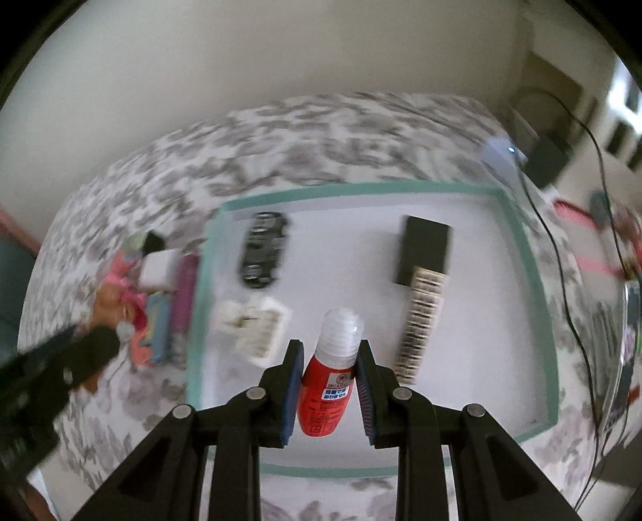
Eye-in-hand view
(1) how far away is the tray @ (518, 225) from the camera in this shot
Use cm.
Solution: 17.8
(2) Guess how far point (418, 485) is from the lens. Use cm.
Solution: 4.2
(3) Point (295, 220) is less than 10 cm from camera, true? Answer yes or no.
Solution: no
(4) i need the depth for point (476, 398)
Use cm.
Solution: 15.3
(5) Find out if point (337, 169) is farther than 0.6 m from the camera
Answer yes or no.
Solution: no
